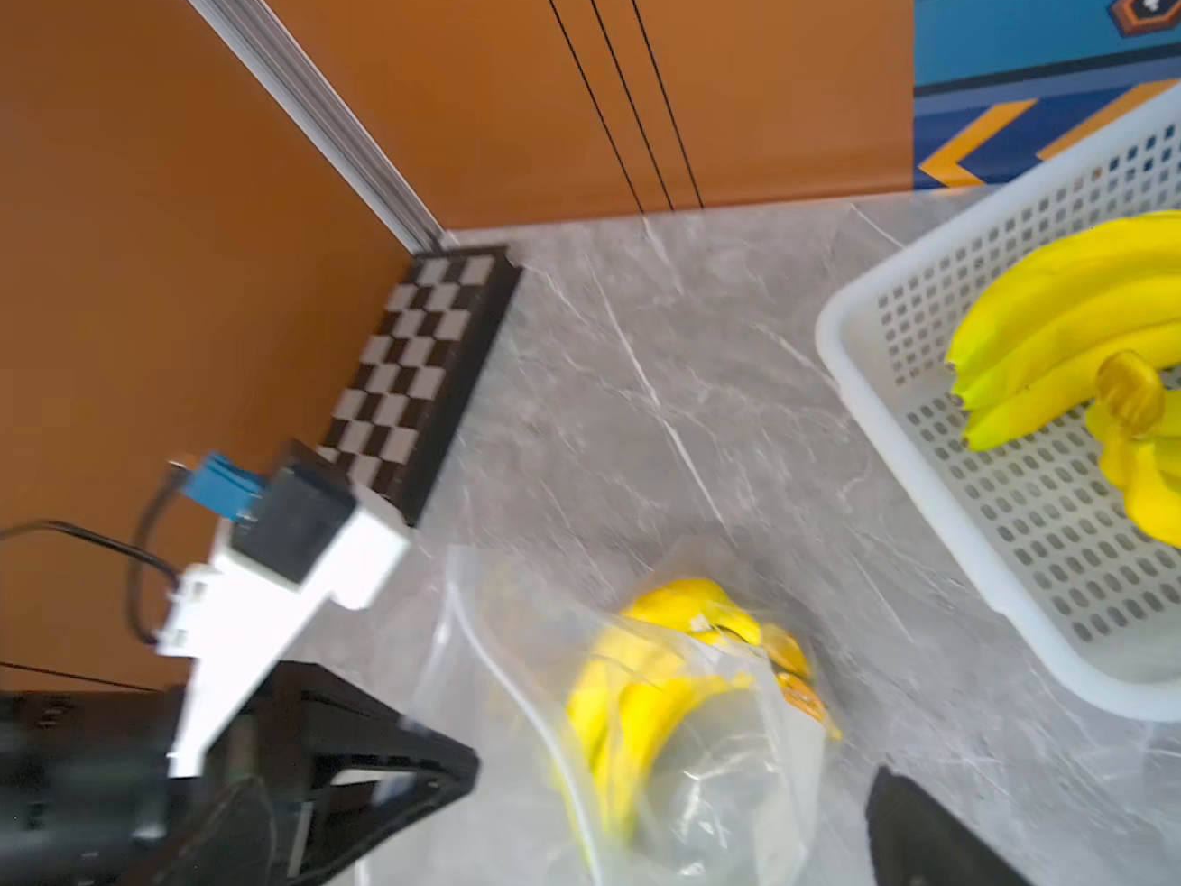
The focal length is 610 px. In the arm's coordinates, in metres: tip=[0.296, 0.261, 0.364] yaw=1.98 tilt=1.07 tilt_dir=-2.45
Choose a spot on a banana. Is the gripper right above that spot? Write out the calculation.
Banana: pixel (1170, 242)
Going straight down, the gripper lands at: (843, 840)
Gap right in the picture ≈ 0.235 m
Gap up in the picture ≈ 0.264 m
Picture right, in the arm's axes = (cos(yaw), sin(yaw)) = (cos(1.98), sin(1.98)) = (-0.398, 0.917)
Picture up, in the arm's axes = (-sin(yaw), cos(yaw)) = (-0.917, -0.398)
Move = gap right * picture right + gap up * picture up = 0.235 * (-0.398, 0.917) + 0.264 * (-0.917, -0.398) = (-0.336, 0.110) m
Target = tip + move = (0.296, 0.261) + (-0.336, 0.110) = (-0.040, 0.371) m
Length of the move = sqrt((-0.336)^2 + 0.110^2) = 0.354 m
Lined up (within 0.02 m)? 0.354 >= 0.02, so no
